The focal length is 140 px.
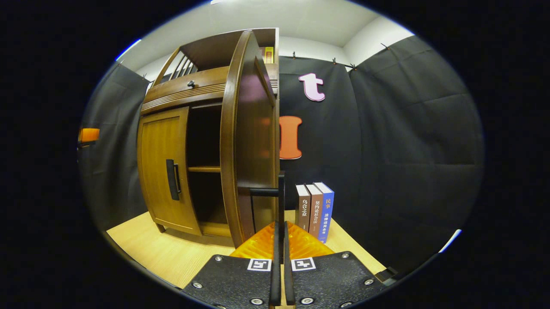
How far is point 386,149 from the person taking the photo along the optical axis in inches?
27.34

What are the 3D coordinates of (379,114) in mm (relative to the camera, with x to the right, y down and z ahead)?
(732, -347, 729)

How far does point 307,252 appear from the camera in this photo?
72 millimetres

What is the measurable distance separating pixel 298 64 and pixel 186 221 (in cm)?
142.7

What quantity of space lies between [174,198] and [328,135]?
98.4cm

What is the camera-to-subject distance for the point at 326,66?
0.93 meters

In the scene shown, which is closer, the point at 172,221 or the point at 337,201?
the point at 172,221

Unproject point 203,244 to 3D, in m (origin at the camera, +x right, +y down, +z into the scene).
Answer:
(-0.328, 0.441, 0.429)

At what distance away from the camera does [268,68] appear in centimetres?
36.5

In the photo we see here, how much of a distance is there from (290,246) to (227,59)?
111.8cm

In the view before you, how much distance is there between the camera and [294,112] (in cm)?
92.6

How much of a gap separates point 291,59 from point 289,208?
1.43 meters

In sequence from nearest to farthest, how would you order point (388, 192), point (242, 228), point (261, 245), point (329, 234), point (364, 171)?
point (261, 245) < point (242, 228) < point (329, 234) < point (388, 192) < point (364, 171)

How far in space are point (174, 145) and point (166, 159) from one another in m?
0.07

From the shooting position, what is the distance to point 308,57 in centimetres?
93.8

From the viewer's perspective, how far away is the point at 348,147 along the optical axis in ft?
3.03

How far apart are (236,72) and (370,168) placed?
3.413 ft

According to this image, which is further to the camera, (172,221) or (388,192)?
(388,192)

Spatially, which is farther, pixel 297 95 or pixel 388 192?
pixel 297 95

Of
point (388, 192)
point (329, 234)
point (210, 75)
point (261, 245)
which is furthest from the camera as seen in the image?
point (388, 192)

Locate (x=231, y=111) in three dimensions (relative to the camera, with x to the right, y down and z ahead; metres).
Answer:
(-0.047, -0.055, 0.131)

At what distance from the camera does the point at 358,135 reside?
0.92 metres

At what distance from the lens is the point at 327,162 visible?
93.3 cm
